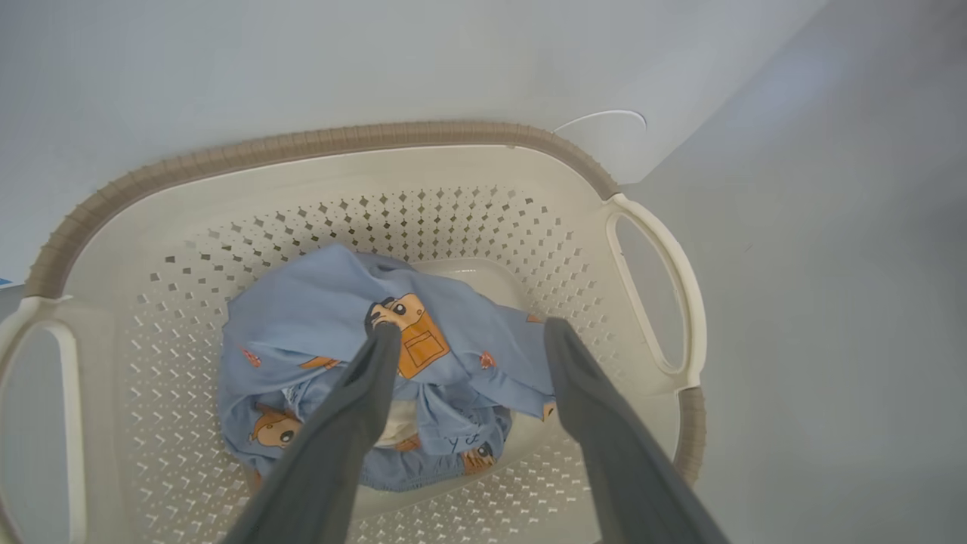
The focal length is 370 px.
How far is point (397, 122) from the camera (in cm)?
19.5
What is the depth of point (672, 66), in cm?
20.6
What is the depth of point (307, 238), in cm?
23.2
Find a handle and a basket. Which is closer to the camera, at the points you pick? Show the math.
Handle: pixel (629, 210), depth ≈ 20.0 cm
Basket: pixel (481, 201), depth ≈ 25.5 cm
Depths: 20.0 < 25.5
Answer: handle
